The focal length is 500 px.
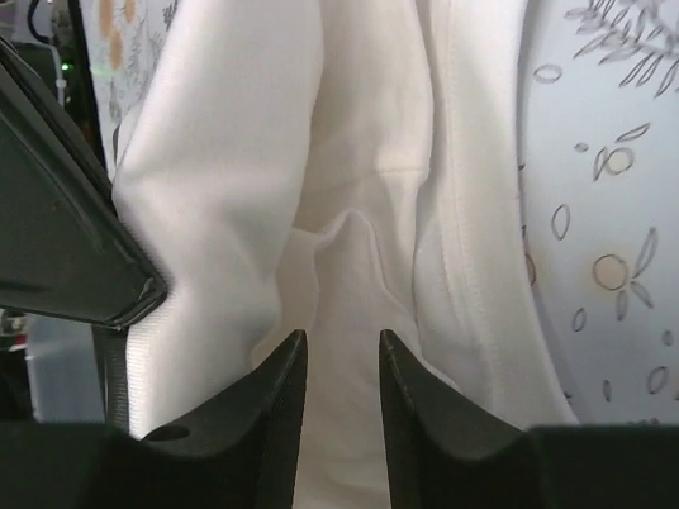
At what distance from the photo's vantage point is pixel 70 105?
44.9 centimetres

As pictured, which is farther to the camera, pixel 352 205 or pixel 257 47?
pixel 352 205

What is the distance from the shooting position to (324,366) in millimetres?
175

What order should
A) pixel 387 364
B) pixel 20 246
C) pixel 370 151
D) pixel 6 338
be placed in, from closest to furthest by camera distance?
pixel 20 246
pixel 387 364
pixel 370 151
pixel 6 338

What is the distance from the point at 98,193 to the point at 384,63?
9.5 centimetres

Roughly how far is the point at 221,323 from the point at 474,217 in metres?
0.075

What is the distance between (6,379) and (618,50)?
1199mm

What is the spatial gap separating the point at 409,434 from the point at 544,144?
0.088 metres

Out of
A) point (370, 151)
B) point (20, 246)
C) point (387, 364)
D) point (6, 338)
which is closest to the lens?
point (20, 246)

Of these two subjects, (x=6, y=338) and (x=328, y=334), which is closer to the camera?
(x=328, y=334)

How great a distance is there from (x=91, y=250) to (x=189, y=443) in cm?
4.6

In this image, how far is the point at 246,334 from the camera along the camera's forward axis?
115 millimetres

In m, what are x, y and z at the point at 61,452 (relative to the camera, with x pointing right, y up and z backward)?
(-0.018, -0.013, -0.032)

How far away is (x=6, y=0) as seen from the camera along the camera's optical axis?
0.672 metres

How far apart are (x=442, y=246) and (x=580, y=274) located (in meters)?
0.038

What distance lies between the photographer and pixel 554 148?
129mm

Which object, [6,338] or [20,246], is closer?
[20,246]

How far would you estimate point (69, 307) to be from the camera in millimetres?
92

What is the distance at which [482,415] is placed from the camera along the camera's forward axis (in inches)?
3.27

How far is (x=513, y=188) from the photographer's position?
13.4 cm

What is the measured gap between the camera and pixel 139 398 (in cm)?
9.6

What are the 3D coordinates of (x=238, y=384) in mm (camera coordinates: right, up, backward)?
(-20, -26, -100)

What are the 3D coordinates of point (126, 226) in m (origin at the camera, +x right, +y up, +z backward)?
(-0.044, 0.006, -0.102)
